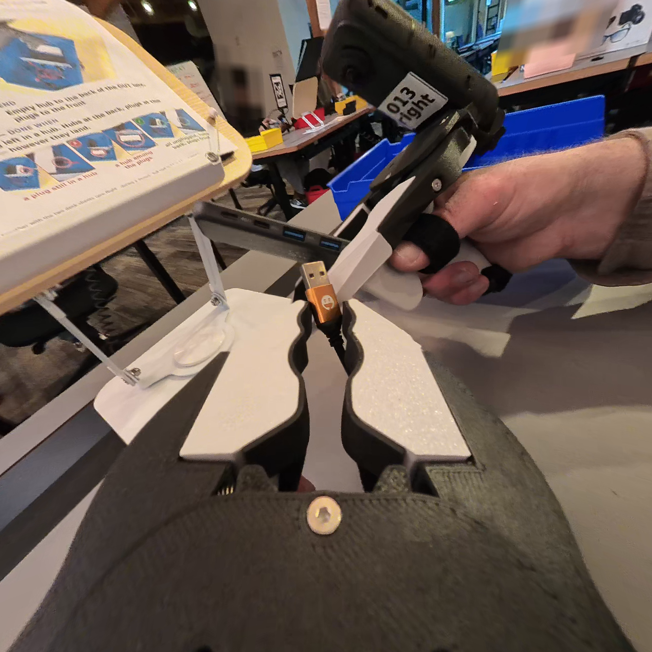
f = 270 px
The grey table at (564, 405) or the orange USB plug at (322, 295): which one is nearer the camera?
It looks like the orange USB plug is nearer.
